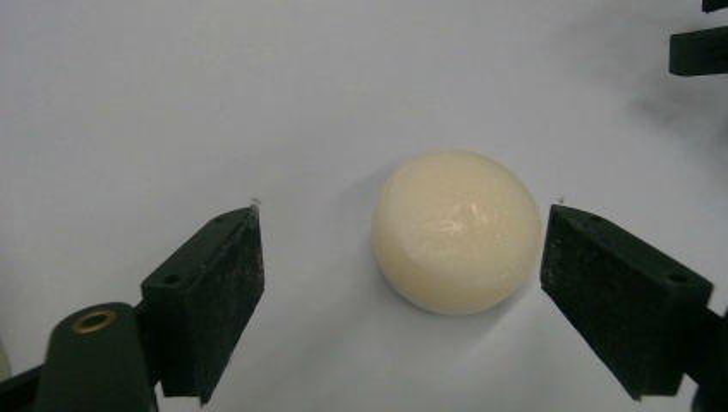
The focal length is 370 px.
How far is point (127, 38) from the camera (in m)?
0.241
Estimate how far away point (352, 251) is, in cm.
17.0
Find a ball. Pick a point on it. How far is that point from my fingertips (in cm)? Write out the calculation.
Where the fingertips would meet: pixel (395, 230), depth ≈ 11.4 cm
Ball: pixel (455, 230), depth ≈ 13.9 cm
Forward = object depth - fingertip depth = 13.9 - 11.4 = 2.5 cm
Right of the fingertips ≈ 2.4 cm
Down from the fingertips ≈ 0.2 cm
Straight-line distance = √(forward² + right² + down²) = √(2.5² + 2.4² + 0.2²) = 3.5 cm
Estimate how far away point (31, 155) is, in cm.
18.8
